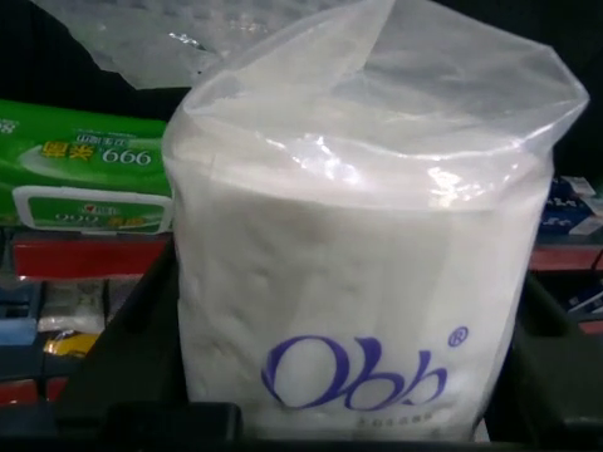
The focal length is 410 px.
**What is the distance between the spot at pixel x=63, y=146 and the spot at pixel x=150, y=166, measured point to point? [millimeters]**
62 mm

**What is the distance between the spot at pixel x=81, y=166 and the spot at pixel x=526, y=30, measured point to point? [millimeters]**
702 mm

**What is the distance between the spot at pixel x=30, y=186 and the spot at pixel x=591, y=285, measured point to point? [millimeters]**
1301 mm

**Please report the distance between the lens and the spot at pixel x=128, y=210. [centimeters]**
33.5 cm

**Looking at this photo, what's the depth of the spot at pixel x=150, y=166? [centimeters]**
32.1 cm

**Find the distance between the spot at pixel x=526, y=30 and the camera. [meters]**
0.679 m

